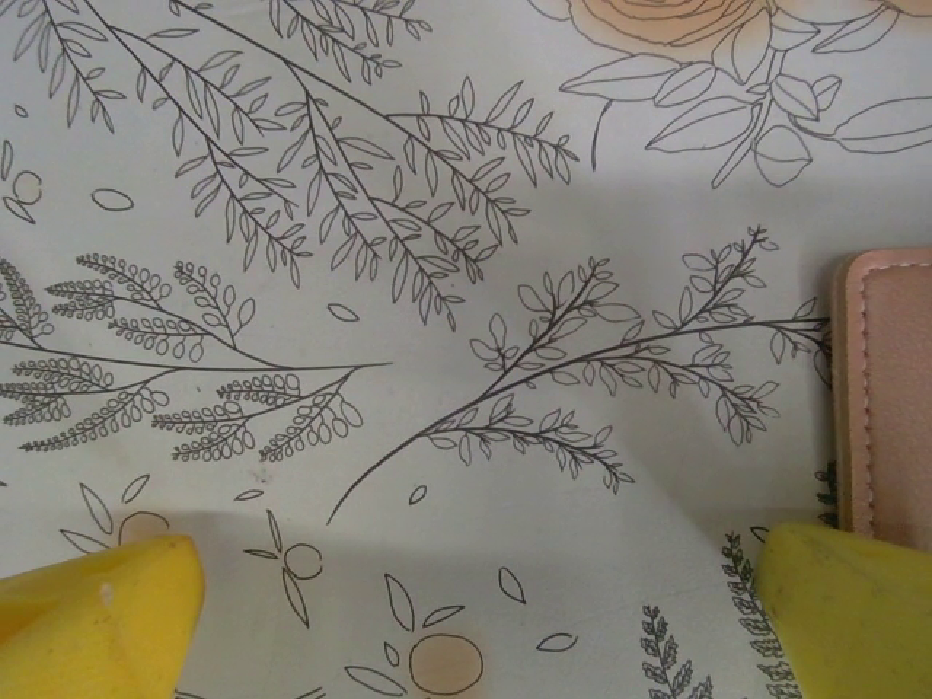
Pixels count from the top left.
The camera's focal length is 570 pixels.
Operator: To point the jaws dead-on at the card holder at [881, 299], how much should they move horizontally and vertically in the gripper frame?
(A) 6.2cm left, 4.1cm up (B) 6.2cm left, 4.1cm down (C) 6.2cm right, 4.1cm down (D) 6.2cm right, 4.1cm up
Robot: (D) 6.2cm right, 4.1cm up
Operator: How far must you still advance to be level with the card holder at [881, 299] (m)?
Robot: 0.013m.
